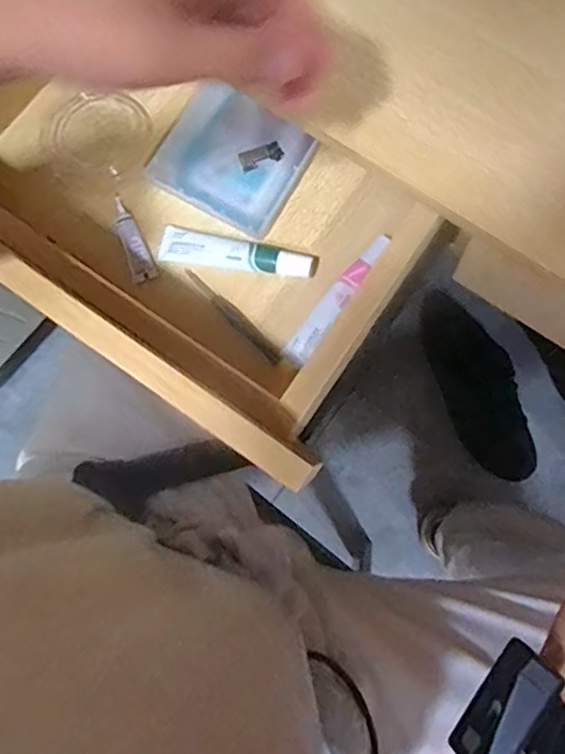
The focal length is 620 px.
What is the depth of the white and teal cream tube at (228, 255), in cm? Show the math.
Endpoints: (160, 242), (317, 265)
True span ≈ 12.2 cm
Apparent span = √((317 - 160)² + (265 - 242)²) = 159 px
Distance = focal length × true span / apparent span = 620 × 12.2 / 159 = 47.6 cm
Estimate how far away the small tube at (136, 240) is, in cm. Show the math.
Endpoints: (116, 197), (149, 280)
True span ≈ 6.9 cm
Apparent span = √((149 - 116)² + (280 - 197)²) = 89 px
Distance = focal length × true span / apparent span = 620 × 6.9 / 89 = 48.1 cm
